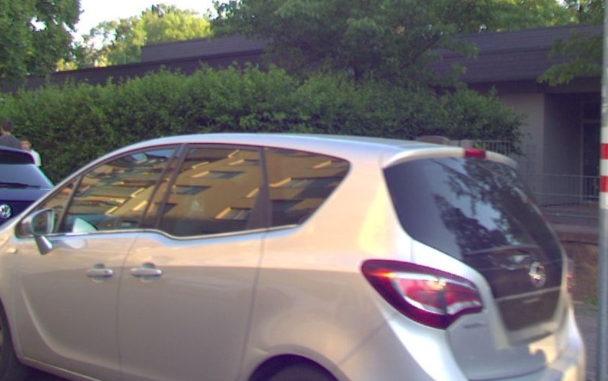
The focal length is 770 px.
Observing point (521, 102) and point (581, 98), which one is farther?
point (581, 98)

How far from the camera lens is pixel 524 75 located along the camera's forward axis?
17729 millimetres

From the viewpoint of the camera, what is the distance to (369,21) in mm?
12229

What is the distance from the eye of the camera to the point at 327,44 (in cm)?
1395

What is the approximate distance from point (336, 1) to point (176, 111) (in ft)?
10.8

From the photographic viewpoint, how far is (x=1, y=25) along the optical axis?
1946 cm

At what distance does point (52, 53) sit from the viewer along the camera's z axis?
23588 mm

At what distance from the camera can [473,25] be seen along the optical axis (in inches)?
557

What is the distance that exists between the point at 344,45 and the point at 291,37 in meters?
1.31

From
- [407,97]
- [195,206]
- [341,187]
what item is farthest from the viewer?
[407,97]

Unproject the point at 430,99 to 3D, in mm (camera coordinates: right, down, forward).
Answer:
(2381, -1660, 14255)

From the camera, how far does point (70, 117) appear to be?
14.0m

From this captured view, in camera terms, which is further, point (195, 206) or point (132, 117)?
point (132, 117)

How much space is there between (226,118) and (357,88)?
99.8 inches

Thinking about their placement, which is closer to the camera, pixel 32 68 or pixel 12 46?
pixel 12 46

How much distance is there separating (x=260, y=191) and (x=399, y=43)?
10.6m

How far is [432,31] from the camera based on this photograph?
41.3 ft

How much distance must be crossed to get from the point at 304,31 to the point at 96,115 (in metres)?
4.43

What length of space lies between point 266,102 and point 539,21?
6.45 metres

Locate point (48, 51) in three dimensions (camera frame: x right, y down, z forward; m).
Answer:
(-7.69, -4.10, 23.15)

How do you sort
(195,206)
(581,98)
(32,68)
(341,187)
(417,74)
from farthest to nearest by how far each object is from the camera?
(32,68)
(581,98)
(417,74)
(195,206)
(341,187)

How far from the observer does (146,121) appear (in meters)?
12.3

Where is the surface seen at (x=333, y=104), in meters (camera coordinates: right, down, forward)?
(0.46, -1.29, 11.60)
